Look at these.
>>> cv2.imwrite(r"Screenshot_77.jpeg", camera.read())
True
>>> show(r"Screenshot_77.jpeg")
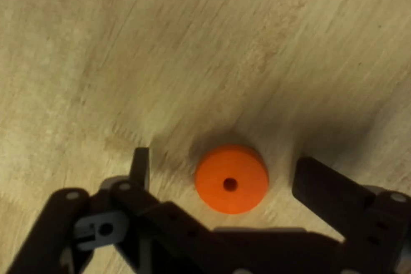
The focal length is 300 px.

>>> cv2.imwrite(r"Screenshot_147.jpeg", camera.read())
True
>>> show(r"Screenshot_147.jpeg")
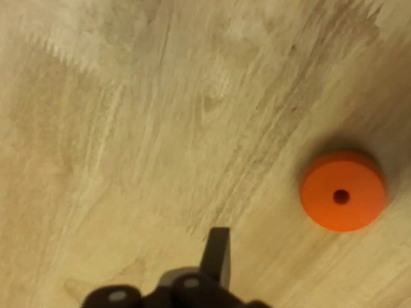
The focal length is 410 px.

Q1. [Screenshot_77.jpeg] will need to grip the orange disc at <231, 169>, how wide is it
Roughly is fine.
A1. Around 4 centimeters, I'd say.

